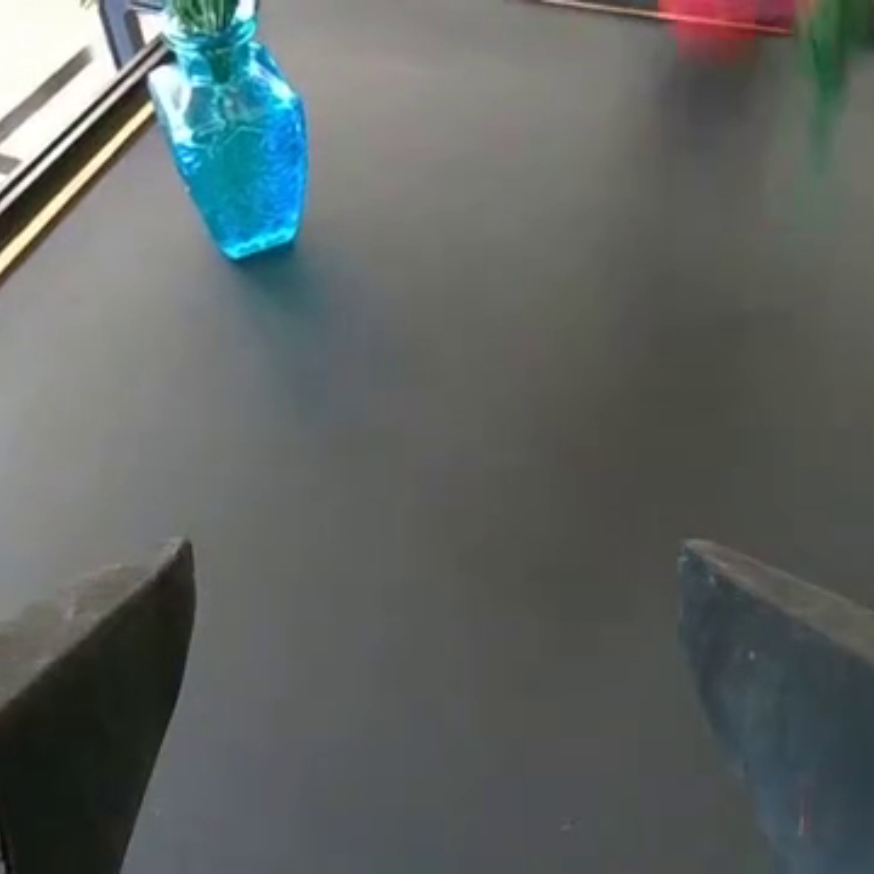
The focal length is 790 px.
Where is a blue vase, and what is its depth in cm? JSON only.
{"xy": [229, 105], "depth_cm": 38.8}
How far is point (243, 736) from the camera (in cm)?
30.3
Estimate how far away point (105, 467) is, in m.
0.38
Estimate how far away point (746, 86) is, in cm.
52.9
